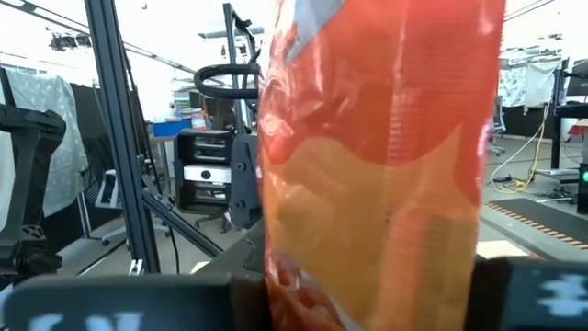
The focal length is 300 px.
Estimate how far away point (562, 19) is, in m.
3.880
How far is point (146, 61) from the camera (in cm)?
399.8
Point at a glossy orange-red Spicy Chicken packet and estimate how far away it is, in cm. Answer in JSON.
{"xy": [378, 92], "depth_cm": 5.5}
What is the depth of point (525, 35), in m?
4.146
